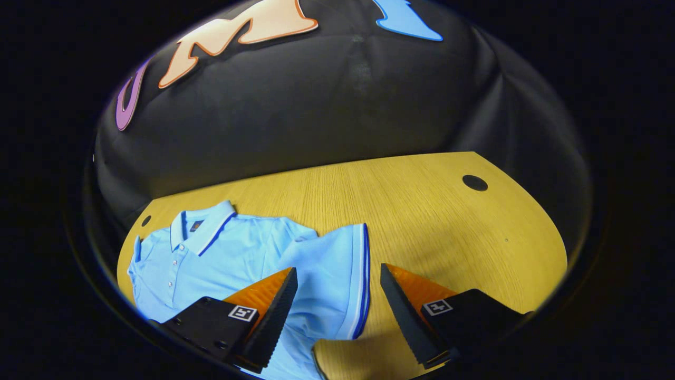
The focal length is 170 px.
Report the depth value at the surface at (x=400, y=210). -> approx. 0.219 meters
Checking: how far is the surface at (x=263, y=240) from my camera right now? -> approx. 0.199 meters
what is distance of the surface at (x=326, y=103) to the camera -> approx. 0.266 meters
Which one is closer to the lens, the surface at (x=220, y=196) or the surface at (x=213, y=106), in this image? -> the surface at (x=213, y=106)
How far does the camera sit from the surface at (x=310, y=173)? -> approx. 0.328 meters
